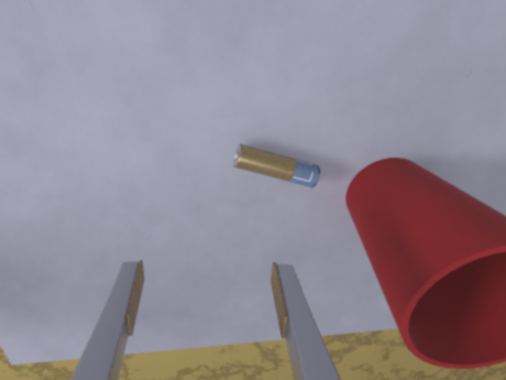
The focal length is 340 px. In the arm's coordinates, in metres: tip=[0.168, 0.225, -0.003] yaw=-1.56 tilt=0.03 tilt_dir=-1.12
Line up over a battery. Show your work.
Battery: at (276, 165)
Where the gripper would land: (205, 167)
Error right in the image ≈ 0.041 m
Error up in the image ≈ 0.009 m
Image right, in the arm's axes = (cos(yaw), sin(yaw)) = (cos(-1.56), sin(-1.56)) = (0.011, -1.000)
Image up, in the arm's axes = (-sin(yaw), cos(yaw)) = (1.000, 0.011)
Move = error right × image right + error up × image up = 0.041 × (0.011, -1.000) + 0.009 × (1.000, 0.011) = (0.009, -0.041) m
Goal = tip + move = (0.168, 0.225) + (0.009, -0.041) = (0.177, 0.184) m
Distance to move = √(0.009² + (-0.041)²) = 0.042 m
Already lined up (within 0.02 m)? 0.042 ≥ 0.02, so no
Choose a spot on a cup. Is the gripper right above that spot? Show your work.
Cup: at (443, 237)
Where the gripper would land: (205, 167)
Error right in the image ≈ 0.097 m
Error up in the image ≈ 0.010 m, ignoring height (the point only appears below the landing spot because of the viewpoint)
Image right, in the arm's axes = (cos(yaw), sin(yaw)) = (cos(-1.56), sin(-1.56)) = (0.011, -1.000)
Image up, in the arm's axes = (-sin(yaw), cos(yaw)) = (1.000, 0.011)
Move = error right × image right + error up × image up = 0.097 × (0.011, -1.000) + 0.010 × (1.000, 0.011) = (0.011, -0.097) m
Goal = tip + move = (0.168, 0.225) + (0.011, -0.097) = (0.179, 0.128) m
Distance to move = √(0.011² + (-0.097)²) = 0.098 m
Lined up (within 0.02 m)? 0.098 ≥ 0.02, so no
